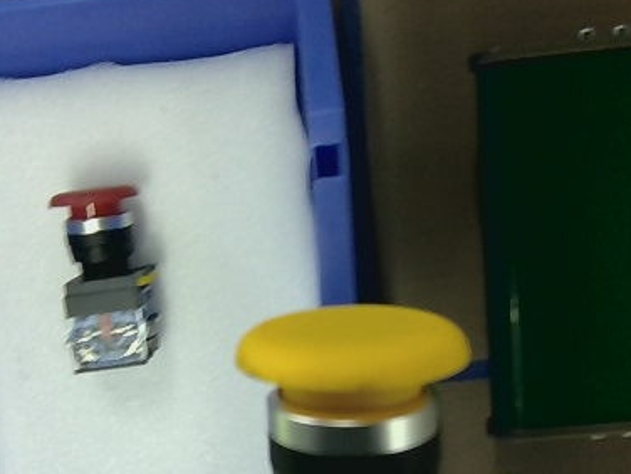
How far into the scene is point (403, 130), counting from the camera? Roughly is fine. About 389 mm.
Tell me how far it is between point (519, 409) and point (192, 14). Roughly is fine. About 217 mm.
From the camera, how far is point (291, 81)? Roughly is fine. About 357 mm.
